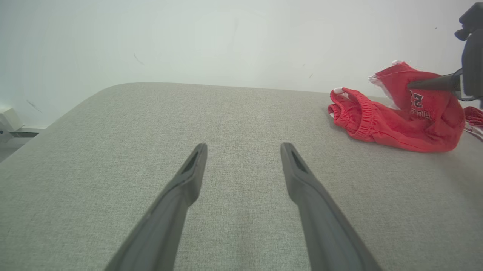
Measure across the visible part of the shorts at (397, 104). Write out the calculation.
Real size ≈ 13.6 cm
Endpoints: (389, 146), (406, 64)
Size in pixels = √((406 - 389)² + (146 - 64)²) = 84 px
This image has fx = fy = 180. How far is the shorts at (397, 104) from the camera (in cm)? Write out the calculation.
Distance from the camera = focal length · real size / size in pixels = 180 · 13.6 / 84 = 29.1 cm
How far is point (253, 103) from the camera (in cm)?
38.7
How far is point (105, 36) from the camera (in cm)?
54.7
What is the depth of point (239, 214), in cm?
19.9
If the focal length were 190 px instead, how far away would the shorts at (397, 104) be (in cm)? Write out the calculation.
Distance from the camera = focal length · real size / size in pixels = 190 · 13.6 / 84 = 30.8 cm
